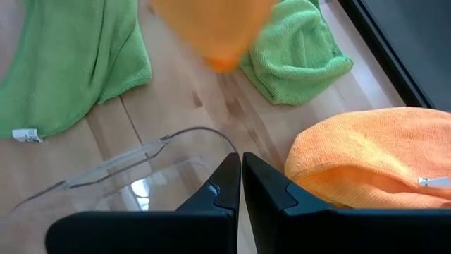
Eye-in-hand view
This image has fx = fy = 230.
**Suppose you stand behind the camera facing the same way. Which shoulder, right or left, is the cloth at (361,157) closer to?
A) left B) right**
B

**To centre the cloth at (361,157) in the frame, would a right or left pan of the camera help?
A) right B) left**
A

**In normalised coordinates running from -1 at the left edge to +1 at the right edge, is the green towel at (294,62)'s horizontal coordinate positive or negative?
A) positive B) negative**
A

